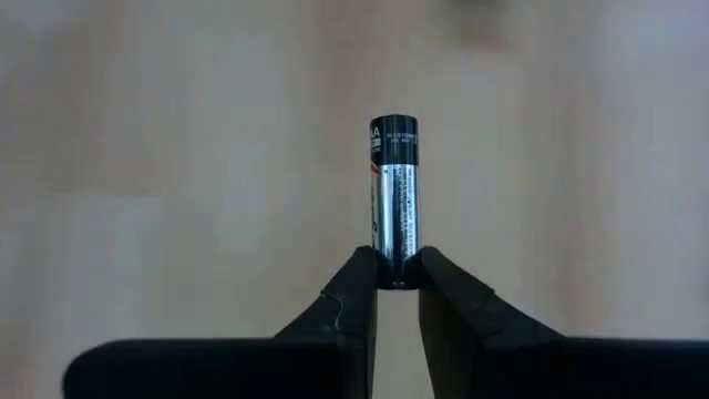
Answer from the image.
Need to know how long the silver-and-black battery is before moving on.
Roughly 4.7 cm
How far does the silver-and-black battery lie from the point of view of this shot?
Roughly 9.7 cm
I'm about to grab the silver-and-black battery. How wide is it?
Roughly 1.2 cm
